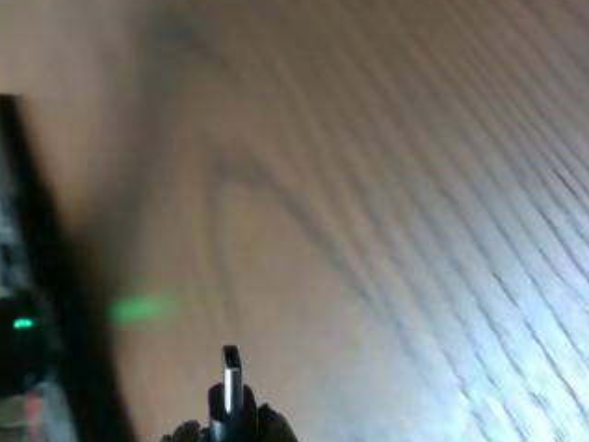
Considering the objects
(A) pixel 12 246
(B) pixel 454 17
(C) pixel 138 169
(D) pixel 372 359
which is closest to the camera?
(B) pixel 454 17

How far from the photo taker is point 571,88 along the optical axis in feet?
0.447

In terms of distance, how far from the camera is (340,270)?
189 millimetres

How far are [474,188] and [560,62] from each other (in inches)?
1.31

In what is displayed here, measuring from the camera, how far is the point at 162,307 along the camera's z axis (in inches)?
10.92

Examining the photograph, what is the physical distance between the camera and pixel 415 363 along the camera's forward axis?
16.9 centimetres

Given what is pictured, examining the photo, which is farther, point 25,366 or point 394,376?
point 25,366

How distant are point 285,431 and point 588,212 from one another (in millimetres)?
85

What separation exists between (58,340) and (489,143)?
289 millimetres

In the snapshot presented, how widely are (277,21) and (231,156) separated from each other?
2.06 inches

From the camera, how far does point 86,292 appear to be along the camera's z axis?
1.146ft

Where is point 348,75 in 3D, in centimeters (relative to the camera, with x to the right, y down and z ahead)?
(1.5, -4.3, 18.4)

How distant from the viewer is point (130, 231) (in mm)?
300

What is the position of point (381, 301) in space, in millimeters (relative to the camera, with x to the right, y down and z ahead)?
(24, 23, 177)

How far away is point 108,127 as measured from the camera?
0.315 meters

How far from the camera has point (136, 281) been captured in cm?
29.7

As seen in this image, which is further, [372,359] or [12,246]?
[12,246]

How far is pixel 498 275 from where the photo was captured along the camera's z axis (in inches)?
5.91

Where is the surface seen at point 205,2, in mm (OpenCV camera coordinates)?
(-36, -86, 239)

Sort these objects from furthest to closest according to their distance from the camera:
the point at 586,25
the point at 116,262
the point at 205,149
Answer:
the point at 116,262, the point at 205,149, the point at 586,25

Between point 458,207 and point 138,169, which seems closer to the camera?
point 458,207

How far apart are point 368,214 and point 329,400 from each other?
62 mm

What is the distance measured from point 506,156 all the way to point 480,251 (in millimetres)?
23
